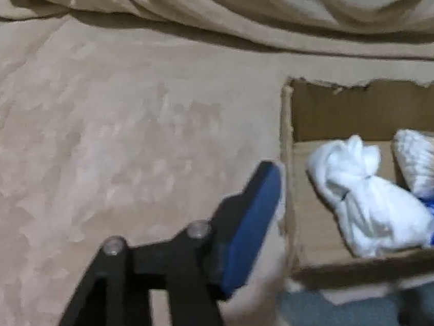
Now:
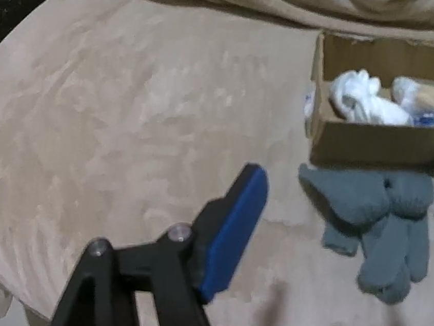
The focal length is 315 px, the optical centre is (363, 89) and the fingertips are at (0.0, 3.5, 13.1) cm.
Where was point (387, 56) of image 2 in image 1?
[385, 102]
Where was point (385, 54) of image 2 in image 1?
[382, 100]
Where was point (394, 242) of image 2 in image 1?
out of view
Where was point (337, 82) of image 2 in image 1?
[318, 155]
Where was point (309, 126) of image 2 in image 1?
[282, 227]
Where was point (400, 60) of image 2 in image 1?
[404, 107]
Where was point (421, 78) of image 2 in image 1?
out of view
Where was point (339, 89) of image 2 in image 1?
[322, 166]
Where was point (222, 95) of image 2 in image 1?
[162, 172]
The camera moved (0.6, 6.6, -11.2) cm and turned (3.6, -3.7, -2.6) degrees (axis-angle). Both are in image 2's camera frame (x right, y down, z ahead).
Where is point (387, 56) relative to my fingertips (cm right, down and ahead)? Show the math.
Same point in image 1: (385, 102)
Lens distortion: small
Corrected for the turn = (385, 102) rotated by (-3.6, 3.7, 2.6) degrees = (405, 124)
Shift in y = 124 - 56 = 68 px
Pixels from centre = 124 - 89 = 35 px
Depth = (focal length * move down - pixels from centre * move ahead) / shift = (315 * 6.6 - 35 * (-11.2)) / 68 = (2079 - (-392)) / 68 = 2471 / 68 = 36.3 cm
Right of the camera = (x - centre x) * depth / focal length = (387 - 363) * 36.3 / 315 = 2.8 cm
Down from the camera = (y - centre y) * depth / focal length = (56 - 89) * 36.3 / 315 = -3.8 cm
From the fingertips = (right, down, depth) - fingertips = (2.8, -3.8, 36.3) - (0.0, 3.5, 13.1) = (2.8, -7.3, 23.2) cm
Is that point where the fingertips would close? no
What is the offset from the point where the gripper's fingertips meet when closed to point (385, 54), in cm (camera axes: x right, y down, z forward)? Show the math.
Same point in image 1: (382, 100)
Lens distortion: small
Corrected for the turn = (382, 100) rotated by (-3.6, 3.7, 2.6) degrees = (402, 121)
Shift in y = 121 - 54 = 67 px
Pixels from centre = 121 - 89 = 32 px
Depth = (focal length * move down - pixels from centre * move ahead) / shift = (315 * 6.6 - 32 * (-11.2)) / 67 = (2079 - (-358.4)) / 67 = 2437.4 / 67 = 36.4 cm
Right of the camera = (x - centre x) * depth / focal length = (385 - 363) * 36.4 / 315 = 2.5 cm
Down from the camera = (y - centre y) * depth / focal length = (54 - 89) * 36.4 / 315 = -4.0 cm
From the fingertips = (right, down, depth) - fingertips = (2.5, -4.0, 36.4) - (0.0, 3.5, 13.1) = (2.5, -7.5, 23.3) cm
Is that point where the fingertips would close? no
